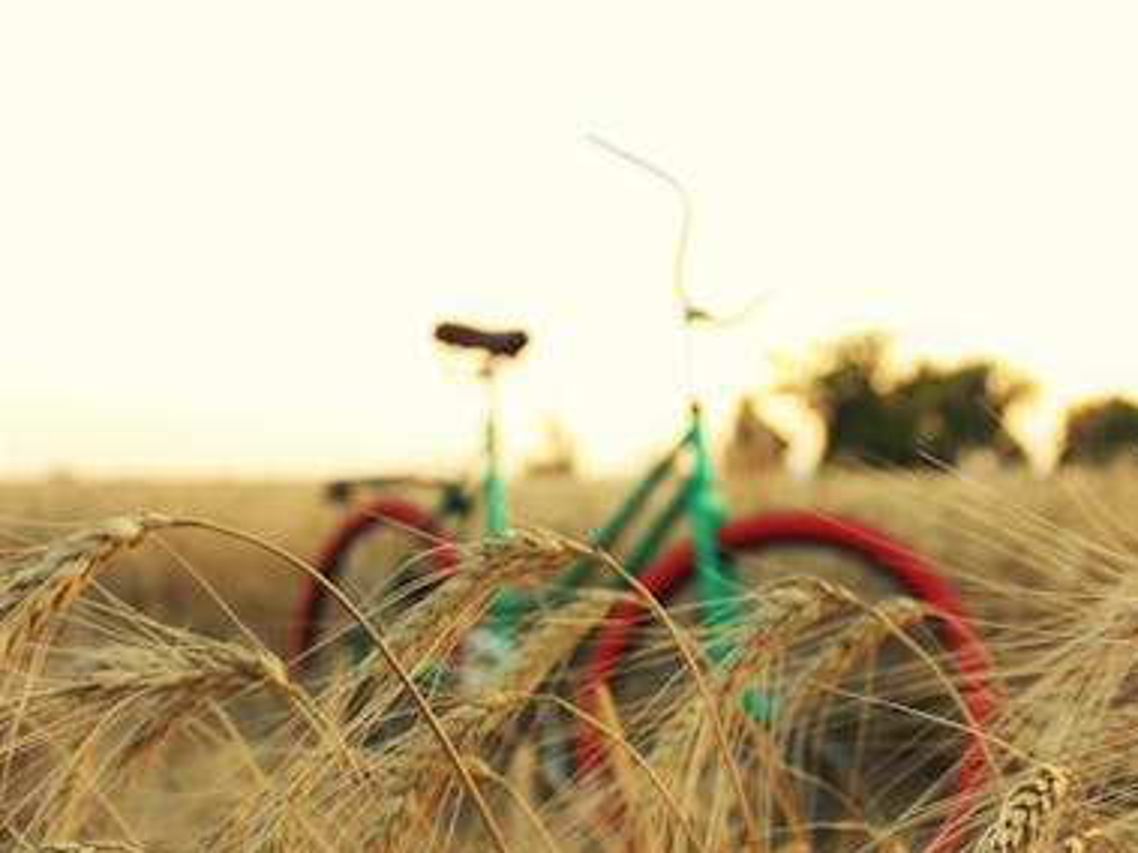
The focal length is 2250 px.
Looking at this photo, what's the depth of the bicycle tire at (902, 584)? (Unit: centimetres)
About 362.0 centimetres from the camera.

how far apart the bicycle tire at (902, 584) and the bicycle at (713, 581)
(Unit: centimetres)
Just about 30.4 centimetres.

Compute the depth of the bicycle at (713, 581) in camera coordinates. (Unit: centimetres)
I'd say 362.3 centimetres.

